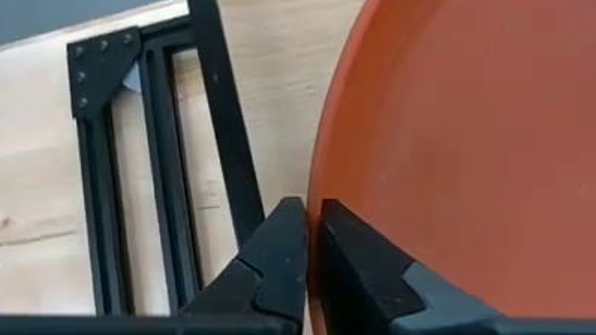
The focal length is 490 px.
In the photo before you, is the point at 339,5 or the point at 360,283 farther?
the point at 339,5

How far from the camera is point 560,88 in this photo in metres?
0.141

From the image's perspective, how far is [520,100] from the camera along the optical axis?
0.138 m

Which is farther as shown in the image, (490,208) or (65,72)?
(65,72)

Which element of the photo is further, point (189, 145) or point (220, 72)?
point (189, 145)

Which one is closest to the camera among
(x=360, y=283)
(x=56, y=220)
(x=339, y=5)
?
(x=360, y=283)

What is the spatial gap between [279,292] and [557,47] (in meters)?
0.117

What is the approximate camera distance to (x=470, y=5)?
0.425 feet

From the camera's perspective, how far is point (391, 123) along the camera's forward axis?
129mm

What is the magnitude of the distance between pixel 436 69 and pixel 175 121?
0.891 feet

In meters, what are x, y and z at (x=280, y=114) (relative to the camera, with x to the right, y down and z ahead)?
(-0.008, -0.023, 0.209)

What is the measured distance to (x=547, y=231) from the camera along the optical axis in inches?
5.75

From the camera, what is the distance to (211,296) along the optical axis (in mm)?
63

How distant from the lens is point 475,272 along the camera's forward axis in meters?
0.140

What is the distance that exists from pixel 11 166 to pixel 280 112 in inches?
11.18

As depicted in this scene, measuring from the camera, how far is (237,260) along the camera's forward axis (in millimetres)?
74

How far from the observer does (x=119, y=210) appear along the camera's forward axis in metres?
0.363

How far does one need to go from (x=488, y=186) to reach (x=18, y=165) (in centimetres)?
36.8

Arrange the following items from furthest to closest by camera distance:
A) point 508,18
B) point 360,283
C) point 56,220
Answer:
point 56,220, point 508,18, point 360,283

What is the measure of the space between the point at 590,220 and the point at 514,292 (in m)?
0.032

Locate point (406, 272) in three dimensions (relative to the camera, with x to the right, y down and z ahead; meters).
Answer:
(0.015, 0.015, 0.071)

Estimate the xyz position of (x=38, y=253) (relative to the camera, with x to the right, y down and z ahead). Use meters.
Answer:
(-0.202, 0.067, 0.368)
